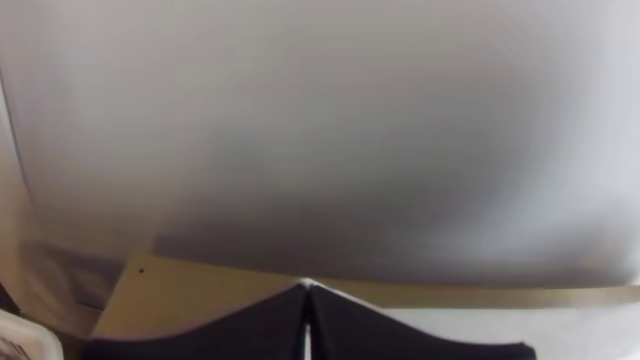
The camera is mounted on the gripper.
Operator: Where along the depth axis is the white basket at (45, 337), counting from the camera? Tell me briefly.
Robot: The estimated depth of the white basket at (45, 337) from the camera is 224 millimetres.
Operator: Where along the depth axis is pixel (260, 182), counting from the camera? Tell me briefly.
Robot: The estimated depth of pixel (260, 182) from the camera is 450 millimetres.
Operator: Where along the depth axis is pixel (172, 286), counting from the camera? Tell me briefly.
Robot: The estimated depth of pixel (172, 286) from the camera is 334 millimetres.
